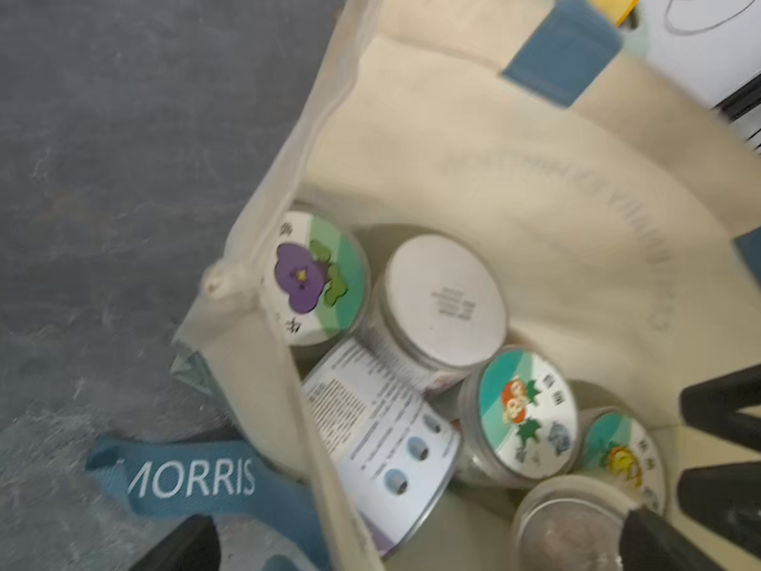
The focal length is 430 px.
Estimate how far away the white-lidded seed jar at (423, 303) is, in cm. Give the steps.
Actual size ≈ 7.8 cm
Edges: (384, 269), (488, 359)
Size in pixels = √((488 - 384)² + (359 - 269)²) = 138 px
Depth = focal length · actual size / size in pixels = 430 · 7.8 / 138 = 24.3 cm
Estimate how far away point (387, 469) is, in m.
0.21
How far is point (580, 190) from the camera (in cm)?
24.2
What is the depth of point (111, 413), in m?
0.26
